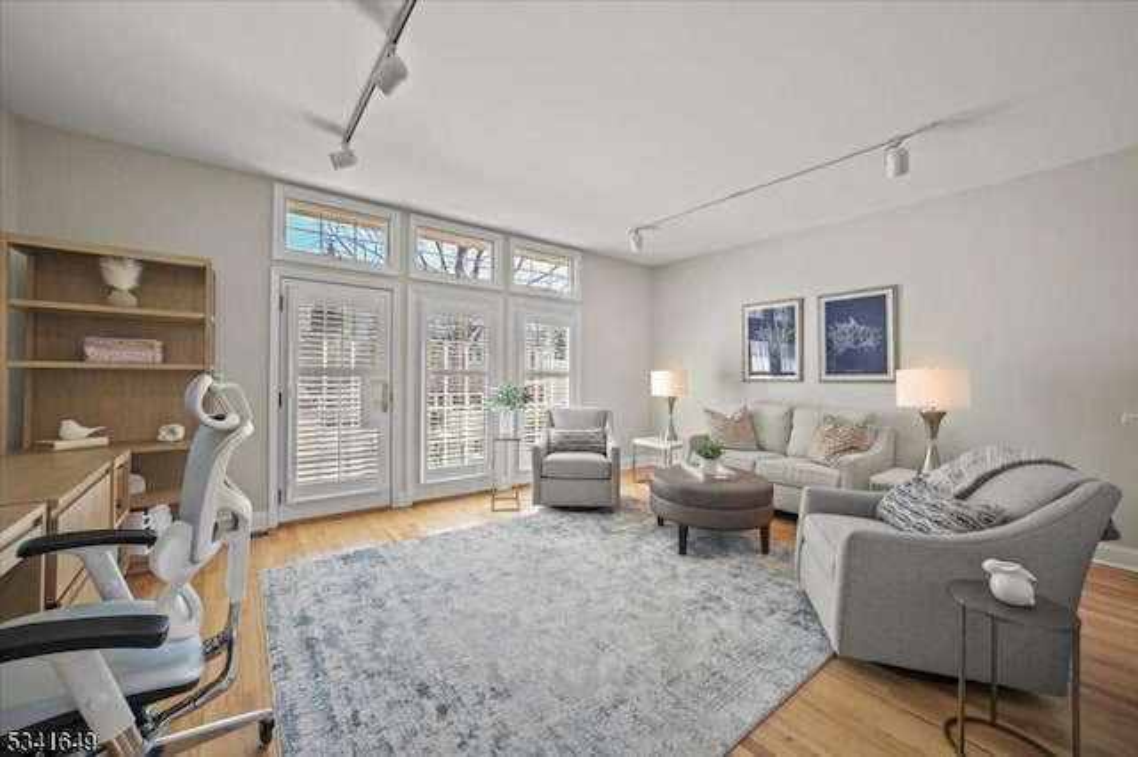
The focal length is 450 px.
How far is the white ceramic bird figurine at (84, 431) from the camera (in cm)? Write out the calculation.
Edge pixels: (59, 422), (105, 430)
Actual size: about 26.9 cm
Size in pixels = sqrt((105 - 59)^2 + (430 - 422)^2) = 47 px
Distance = focal length * actual size / size in pixels = 450 * 26.9 / 47 = 257.6 cm
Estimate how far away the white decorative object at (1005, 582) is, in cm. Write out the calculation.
Edge pixels: (987, 580), (1036, 580)
Actual size: about 15.8 cm
Size in pixels = 1036 - 987 = 49 px
Distance = focal length * actual size / size in pixels = 450 * 15.8 / 49 = 145.1 cm
